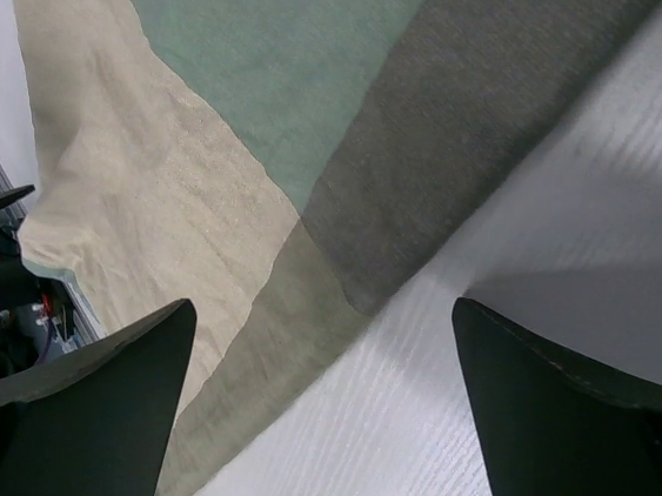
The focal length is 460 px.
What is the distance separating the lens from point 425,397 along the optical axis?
6.48 inches

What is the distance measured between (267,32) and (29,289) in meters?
0.544

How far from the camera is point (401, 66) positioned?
138 mm

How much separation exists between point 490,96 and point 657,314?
68 mm

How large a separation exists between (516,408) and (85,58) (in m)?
0.315

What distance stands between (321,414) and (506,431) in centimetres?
11.6

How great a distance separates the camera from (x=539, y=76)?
115 mm

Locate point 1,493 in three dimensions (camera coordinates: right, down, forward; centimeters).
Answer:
(-4.6, 3.5, 6.3)

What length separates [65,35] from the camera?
0.296 metres

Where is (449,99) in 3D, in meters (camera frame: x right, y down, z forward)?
(0.033, -0.042, 0.130)

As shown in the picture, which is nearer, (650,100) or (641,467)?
(641,467)

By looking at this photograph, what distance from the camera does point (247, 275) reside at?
220 millimetres

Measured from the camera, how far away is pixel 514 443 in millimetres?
103

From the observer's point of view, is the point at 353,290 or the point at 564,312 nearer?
the point at 564,312

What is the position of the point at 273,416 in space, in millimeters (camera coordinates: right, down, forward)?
(-30, 87, 235)

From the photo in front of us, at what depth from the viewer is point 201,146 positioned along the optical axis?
0.221 m

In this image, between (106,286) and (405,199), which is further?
(106,286)

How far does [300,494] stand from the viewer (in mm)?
235

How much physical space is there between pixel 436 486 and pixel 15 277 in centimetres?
57.8

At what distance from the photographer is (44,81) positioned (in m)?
0.336

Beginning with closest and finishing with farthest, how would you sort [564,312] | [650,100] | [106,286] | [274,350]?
[650,100] < [564,312] < [274,350] < [106,286]

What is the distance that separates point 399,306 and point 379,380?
35 mm

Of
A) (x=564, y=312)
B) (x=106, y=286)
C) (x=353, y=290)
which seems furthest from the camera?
(x=106, y=286)
